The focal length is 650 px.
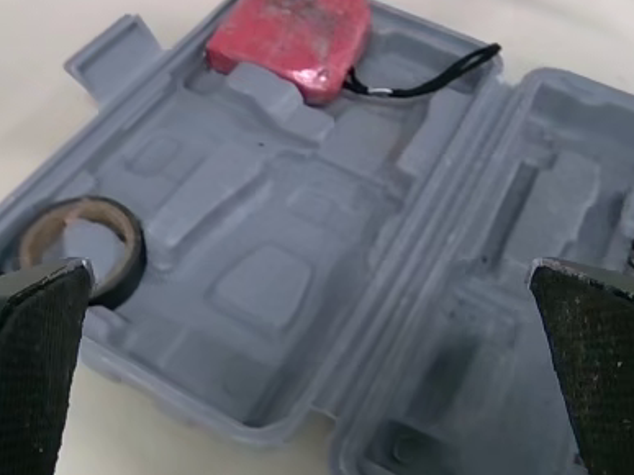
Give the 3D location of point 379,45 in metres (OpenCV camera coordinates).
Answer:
(0.027, -0.085, 0.285)

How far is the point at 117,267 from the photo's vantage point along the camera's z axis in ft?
0.658

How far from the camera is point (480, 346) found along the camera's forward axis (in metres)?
0.203

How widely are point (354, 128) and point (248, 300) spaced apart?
8.9 cm

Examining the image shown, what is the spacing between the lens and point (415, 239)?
0.695ft

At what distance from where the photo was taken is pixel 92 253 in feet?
0.675

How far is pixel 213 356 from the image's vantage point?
0.191m

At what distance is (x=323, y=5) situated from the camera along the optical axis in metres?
0.276

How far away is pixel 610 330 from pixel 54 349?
71 mm

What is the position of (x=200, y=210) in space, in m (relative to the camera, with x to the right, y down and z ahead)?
(-0.040, -0.009, 0.219)

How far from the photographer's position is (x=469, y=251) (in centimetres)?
21.4

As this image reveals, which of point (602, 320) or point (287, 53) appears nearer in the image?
point (602, 320)

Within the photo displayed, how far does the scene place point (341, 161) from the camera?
24.3 cm

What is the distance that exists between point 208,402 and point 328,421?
3.5 cm

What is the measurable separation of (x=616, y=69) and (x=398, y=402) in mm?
203

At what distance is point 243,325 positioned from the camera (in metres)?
0.198

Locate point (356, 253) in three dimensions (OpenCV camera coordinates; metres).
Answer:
(0.013, 0.005, 0.219)

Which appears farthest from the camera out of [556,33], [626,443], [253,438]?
[556,33]

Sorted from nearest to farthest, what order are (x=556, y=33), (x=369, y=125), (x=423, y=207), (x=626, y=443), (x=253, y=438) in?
1. (x=626, y=443)
2. (x=253, y=438)
3. (x=423, y=207)
4. (x=369, y=125)
5. (x=556, y=33)

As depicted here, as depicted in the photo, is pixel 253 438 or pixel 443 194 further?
pixel 443 194

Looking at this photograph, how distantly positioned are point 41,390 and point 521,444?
0.149 meters

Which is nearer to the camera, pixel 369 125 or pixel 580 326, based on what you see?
pixel 580 326

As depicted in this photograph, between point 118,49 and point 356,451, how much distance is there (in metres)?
0.170
